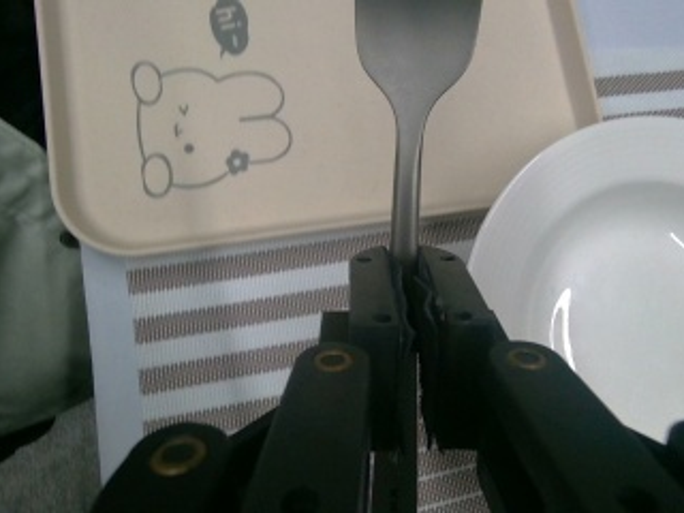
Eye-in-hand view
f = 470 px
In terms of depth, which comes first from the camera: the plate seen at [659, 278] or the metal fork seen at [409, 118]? the metal fork
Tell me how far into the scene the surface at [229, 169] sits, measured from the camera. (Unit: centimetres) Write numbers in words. twenty-three centimetres
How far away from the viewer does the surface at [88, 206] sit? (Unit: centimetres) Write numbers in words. twenty-two centimetres
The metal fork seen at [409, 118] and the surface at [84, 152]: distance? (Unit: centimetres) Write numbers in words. nineteen centimetres
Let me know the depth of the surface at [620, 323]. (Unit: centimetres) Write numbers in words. twenty-three centimetres
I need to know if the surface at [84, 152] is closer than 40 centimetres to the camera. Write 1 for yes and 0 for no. 1
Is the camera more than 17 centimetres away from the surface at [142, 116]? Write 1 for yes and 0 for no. 1
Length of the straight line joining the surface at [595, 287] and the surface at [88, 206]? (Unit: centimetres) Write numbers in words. twenty-five centimetres
